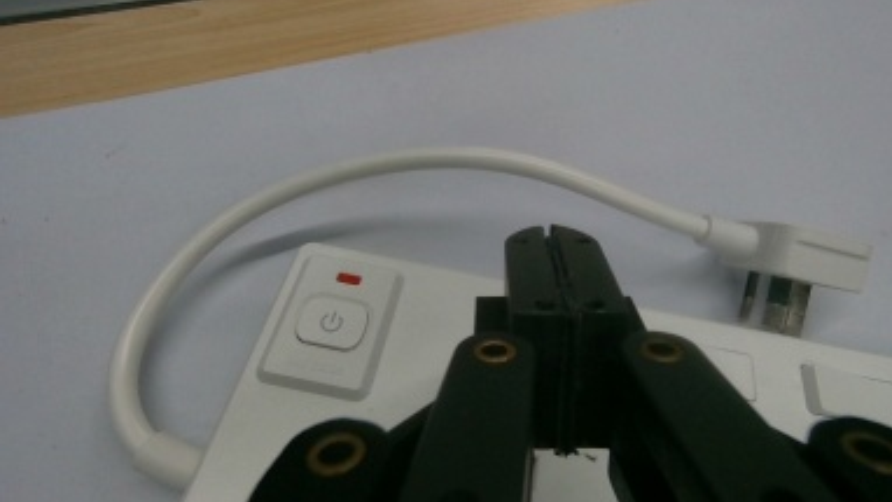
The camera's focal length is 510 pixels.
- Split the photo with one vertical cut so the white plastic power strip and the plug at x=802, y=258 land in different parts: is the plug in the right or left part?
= right
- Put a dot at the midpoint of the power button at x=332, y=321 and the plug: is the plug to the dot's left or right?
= right
